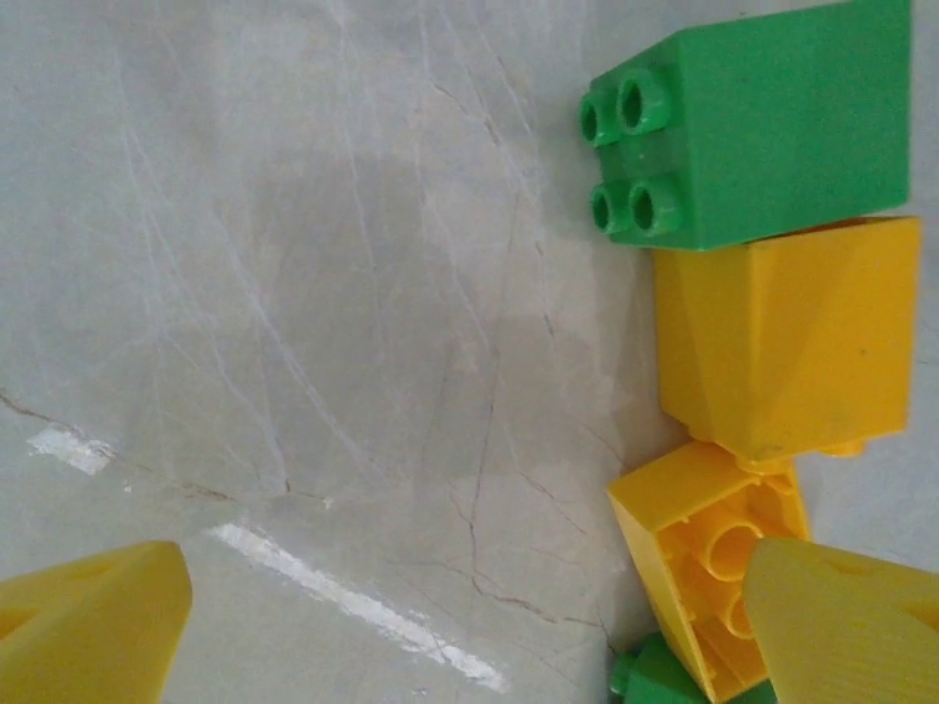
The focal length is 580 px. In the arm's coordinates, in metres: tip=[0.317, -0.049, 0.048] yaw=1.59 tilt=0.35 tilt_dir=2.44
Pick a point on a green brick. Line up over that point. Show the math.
Green brick: at (763, 126)
Going straight down, the gripper lands at: (431, 494)
Gap right in the picture ≈ 0.044 m
Gap up in the picture ≈ 0.069 m
Picture right, in the arm's axes = (cos(yaw), sin(yaw)) = (cos(1.59), sin(1.59)) = (-0.019, 1.000)
Picture up, in the arm's axes = (-sin(yaw), cos(yaw)) = (-1.000, -0.019)
Move = gap right · picture right + gap up · picture up = 0.044 · (-0.019, 1.000) + 0.069 · (-1.000, -0.019) = (-0.070, 0.043) m
New position = tip + move = (0.317, -0.049) + (-0.070, 0.043) = (0.247, -0.006) m
Length of the move = √((-0.070)² + 0.043²) = 0.082 m
Already lined up (within 0.02 m)? 0.082 ≥ 0.02, so no
